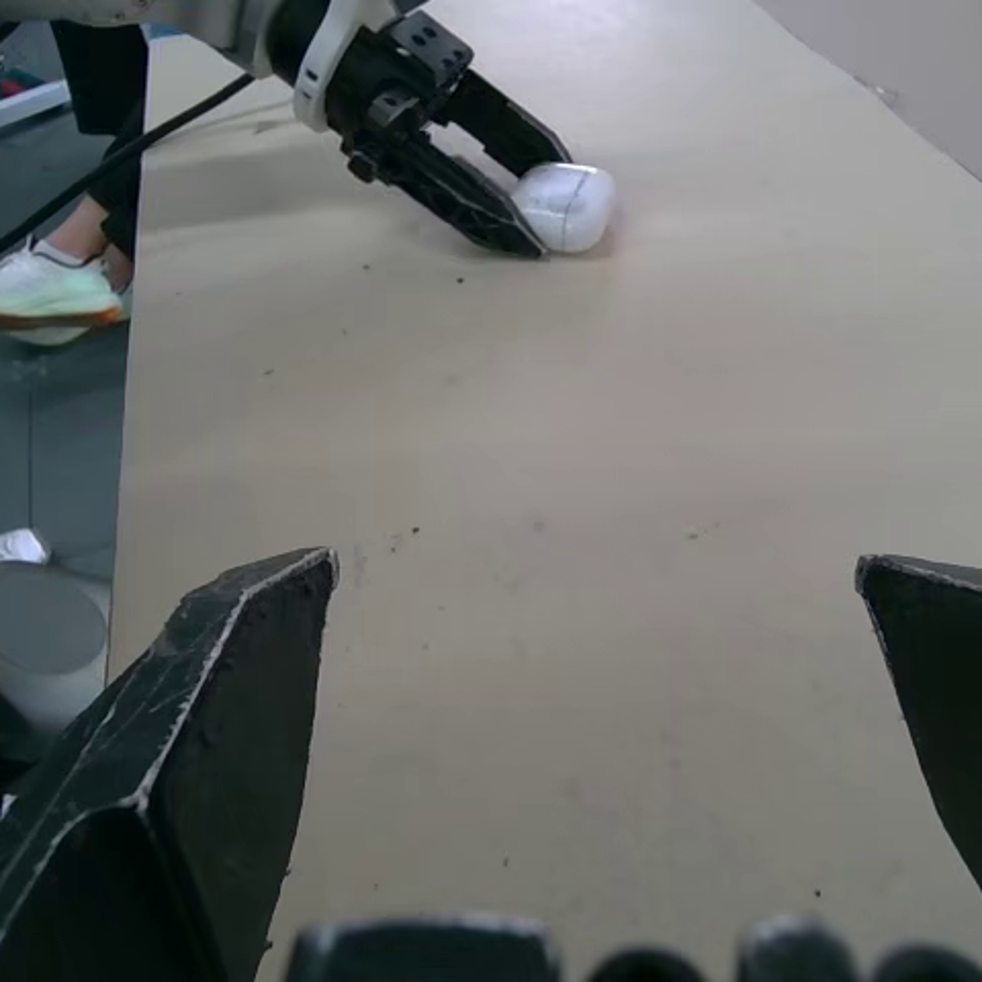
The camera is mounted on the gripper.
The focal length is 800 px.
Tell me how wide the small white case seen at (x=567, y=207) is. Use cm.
Roughly 4.1 centimetres
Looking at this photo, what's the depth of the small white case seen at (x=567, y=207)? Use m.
Roughly 0.326 metres
